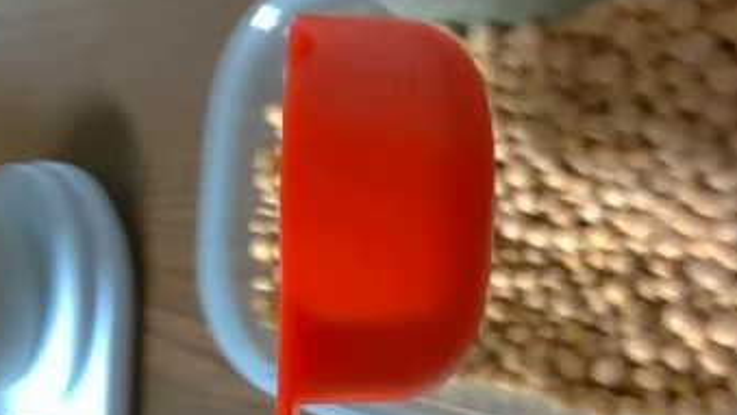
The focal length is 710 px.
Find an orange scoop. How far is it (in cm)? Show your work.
Position in the image: (385, 214)
Opposite edges: (281, 288), (483, 292)
Size in pixels = √((483 - 281)² + (292 - 288)²) = 202 px
Physical size ≈ 2.9 cm
Depth = focal length × physical size / size in pixels = 710 × 2.9 / 202 = 10.2 cm
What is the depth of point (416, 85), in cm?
9.6
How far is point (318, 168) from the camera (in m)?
0.092
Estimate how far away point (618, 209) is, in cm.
15.7
